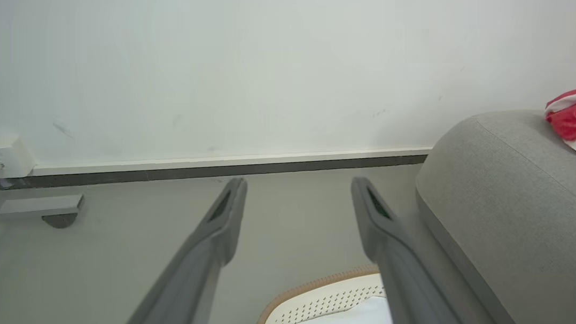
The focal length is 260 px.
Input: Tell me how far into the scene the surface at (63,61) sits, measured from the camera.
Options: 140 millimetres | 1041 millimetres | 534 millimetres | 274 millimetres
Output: 534 millimetres
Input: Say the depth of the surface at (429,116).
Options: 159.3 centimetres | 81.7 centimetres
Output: 81.7 centimetres
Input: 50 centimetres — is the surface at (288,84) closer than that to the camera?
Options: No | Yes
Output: No
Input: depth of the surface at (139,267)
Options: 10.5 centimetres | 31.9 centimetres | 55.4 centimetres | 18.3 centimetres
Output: 55.4 centimetres
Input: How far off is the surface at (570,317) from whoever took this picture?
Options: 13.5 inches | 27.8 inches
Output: 13.5 inches
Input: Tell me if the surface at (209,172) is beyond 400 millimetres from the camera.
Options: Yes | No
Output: Yes
